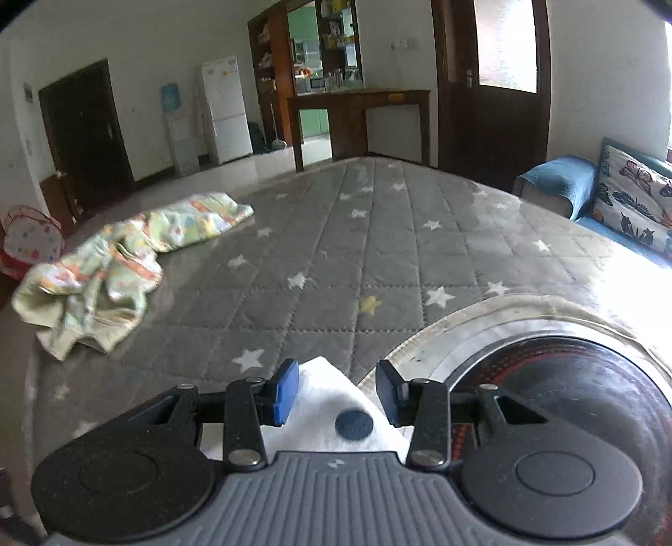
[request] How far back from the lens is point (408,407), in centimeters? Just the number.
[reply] 9.7
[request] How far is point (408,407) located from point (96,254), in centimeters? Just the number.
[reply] 36.4
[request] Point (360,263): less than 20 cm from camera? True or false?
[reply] False.
